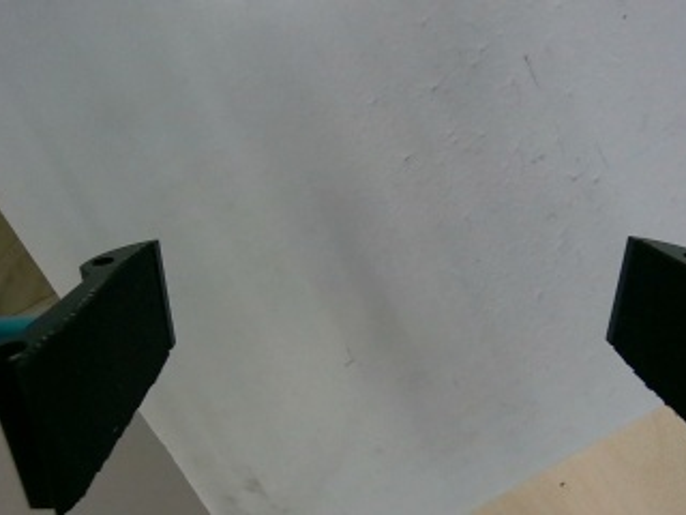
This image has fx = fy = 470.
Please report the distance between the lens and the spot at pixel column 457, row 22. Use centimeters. About 20.5 centimeters.
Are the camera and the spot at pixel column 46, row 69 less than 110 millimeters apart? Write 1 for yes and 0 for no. 0
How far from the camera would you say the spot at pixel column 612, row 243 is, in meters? Estimated at 0.223 meters.
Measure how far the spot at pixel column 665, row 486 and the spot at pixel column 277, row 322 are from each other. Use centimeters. Somewhere around 23.4 centimeters.
